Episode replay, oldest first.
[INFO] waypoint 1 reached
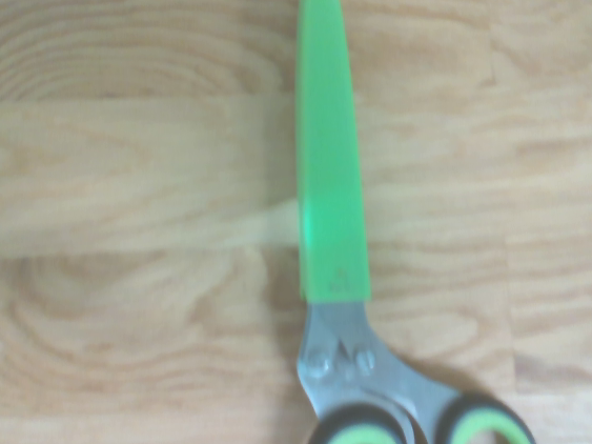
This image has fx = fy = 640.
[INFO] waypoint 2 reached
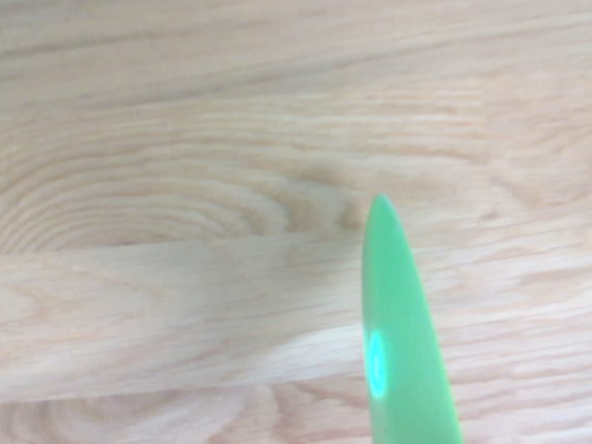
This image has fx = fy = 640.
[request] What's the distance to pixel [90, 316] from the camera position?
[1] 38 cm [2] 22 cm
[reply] 2
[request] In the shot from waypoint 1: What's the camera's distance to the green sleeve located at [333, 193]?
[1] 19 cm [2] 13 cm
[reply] 1
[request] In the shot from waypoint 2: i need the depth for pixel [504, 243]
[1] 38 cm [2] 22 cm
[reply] 2
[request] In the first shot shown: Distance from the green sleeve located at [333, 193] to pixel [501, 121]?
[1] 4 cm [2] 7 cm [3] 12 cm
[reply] 2
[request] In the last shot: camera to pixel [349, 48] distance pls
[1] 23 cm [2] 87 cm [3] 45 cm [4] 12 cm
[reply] 1
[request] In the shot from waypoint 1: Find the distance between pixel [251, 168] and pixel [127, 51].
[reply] 6 cm
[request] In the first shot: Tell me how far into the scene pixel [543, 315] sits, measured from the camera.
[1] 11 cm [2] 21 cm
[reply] 2
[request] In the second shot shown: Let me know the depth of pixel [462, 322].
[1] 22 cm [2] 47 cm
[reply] 1
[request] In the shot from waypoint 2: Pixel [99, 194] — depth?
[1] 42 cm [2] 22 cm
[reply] 2
